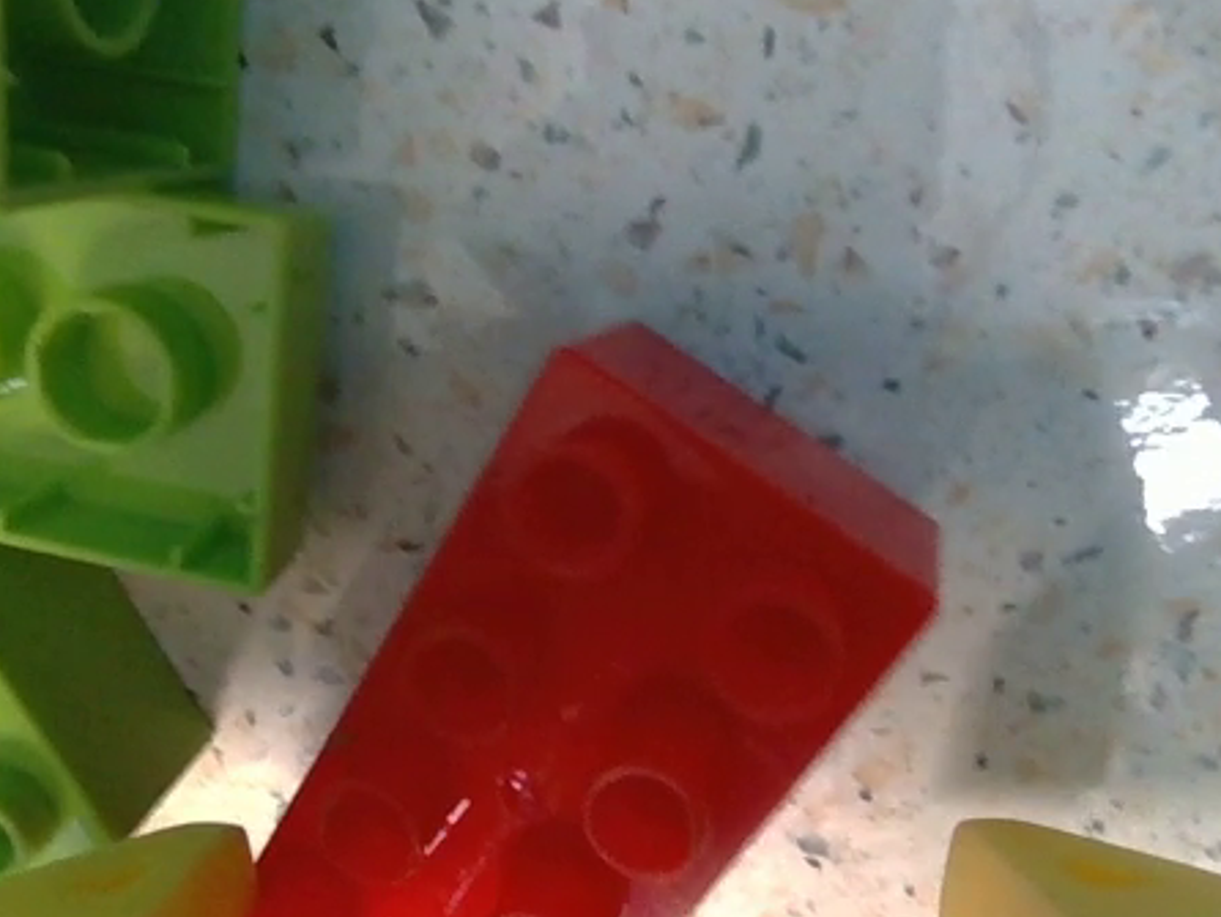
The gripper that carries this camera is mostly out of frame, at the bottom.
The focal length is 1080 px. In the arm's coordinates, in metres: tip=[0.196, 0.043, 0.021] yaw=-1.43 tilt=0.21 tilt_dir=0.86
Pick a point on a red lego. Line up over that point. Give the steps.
Red lego: pixel (666, 595)
Going straight down, the gripper lands at: (597, 874)
Error right in the image: about 0.006 m
Error up in the image: about 0.028 m
Image right, in the arm's axes = (cos(yaw), sin(yaw)) = (cos(-1.43), sin(-1.43)) = (0.140, -0.990)
Image up, in the arm's axes = (-sin(yaw), cos(yaw)) = (0.990, 0.140)
Move = error right * image right + error up * image up = 0.006 * (0.140, -0.990) + 0.028 * (0.990, 0.140) = (0.029, -0.002) m
New position = tip + move = (0.196, 0.043) + (0.029, -0.002) = (0.225, 0.041) m
Distance to move = sqrt(0.029^2 + (-0.002)^2) = 0.029 m
Lined up already (within 0.02 m)? 0.029 >= 0.02, so no
